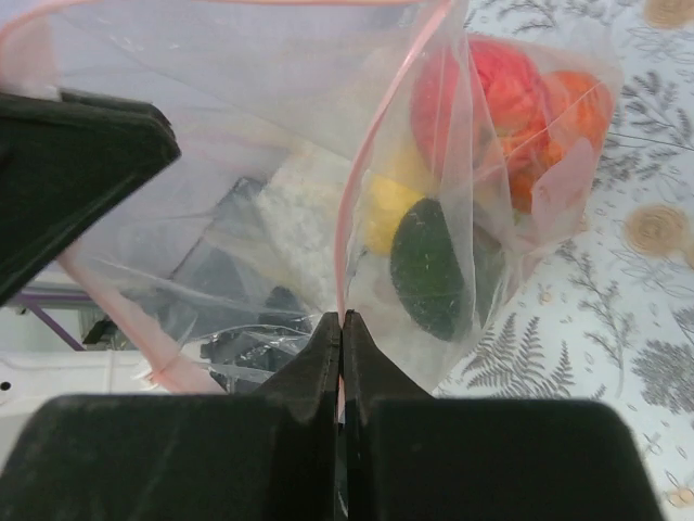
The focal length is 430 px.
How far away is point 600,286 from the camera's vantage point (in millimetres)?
340

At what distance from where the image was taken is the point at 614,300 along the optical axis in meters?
0.332

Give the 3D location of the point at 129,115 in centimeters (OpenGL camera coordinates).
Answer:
(-5.6, 3.8, -10.8)

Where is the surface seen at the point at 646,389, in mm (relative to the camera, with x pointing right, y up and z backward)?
(222, -92, -311)

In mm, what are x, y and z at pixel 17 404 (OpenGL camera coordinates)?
(-256, -108, -327)

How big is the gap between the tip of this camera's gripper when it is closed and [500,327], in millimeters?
278

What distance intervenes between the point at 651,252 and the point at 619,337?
0.225 ft

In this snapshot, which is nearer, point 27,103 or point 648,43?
point 27,103

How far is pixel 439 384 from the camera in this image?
0.416 m

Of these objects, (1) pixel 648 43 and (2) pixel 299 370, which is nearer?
(2) pixel 299 370

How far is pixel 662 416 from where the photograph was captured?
0.995 feet

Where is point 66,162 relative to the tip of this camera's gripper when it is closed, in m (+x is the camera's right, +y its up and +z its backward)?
(-0.066, 0.044, 0.048)

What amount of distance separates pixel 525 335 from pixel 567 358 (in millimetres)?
38

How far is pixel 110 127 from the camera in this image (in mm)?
103

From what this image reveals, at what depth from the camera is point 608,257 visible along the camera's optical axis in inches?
13.32

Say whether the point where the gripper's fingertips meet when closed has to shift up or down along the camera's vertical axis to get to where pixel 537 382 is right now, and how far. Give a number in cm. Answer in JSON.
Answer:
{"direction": "down", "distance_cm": 8.1}

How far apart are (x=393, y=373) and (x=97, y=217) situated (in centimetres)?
8.6

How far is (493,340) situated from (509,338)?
0.046 ft

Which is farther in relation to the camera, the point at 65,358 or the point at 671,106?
the point at 65,358

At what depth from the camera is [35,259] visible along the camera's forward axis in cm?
10.7

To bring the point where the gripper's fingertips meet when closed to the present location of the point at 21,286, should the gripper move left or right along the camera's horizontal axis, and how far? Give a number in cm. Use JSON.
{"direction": "left", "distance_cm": 8.3}

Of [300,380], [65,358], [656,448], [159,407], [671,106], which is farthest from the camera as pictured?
[65,358]

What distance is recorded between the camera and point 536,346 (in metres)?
0.365

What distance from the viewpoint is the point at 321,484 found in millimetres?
62

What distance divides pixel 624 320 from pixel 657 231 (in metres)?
0.072

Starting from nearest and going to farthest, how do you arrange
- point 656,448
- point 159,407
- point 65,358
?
point 159,407, point 656,448, point 65,358

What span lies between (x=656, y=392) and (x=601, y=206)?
14.7 cm
